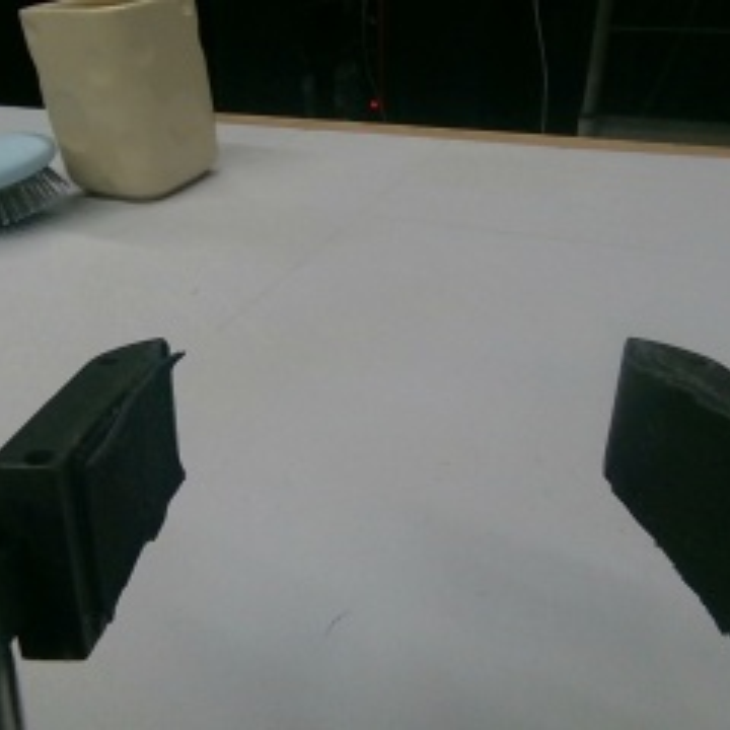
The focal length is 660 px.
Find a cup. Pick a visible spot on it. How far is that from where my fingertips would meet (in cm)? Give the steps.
Where the fingertips would meet: pixel (391, 403), depth ≈ 11.2 cm
Cup: pixel (114, 50), depth ≈ 35.3 cm
Forward = object depth − fingertip depth = 35.3 − 11.2 = 24.1 cm
Right of the fingertips ≈ -13.0 cm
Down from the fingertips ≈ -17.5 cm
Distance = √(forward² + right² + down²) = √(24.1² + (-13.0)² + (-17.5)²) = 32.5 cm
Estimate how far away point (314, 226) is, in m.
0.356
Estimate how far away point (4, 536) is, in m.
0.068
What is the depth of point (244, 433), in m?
0.216
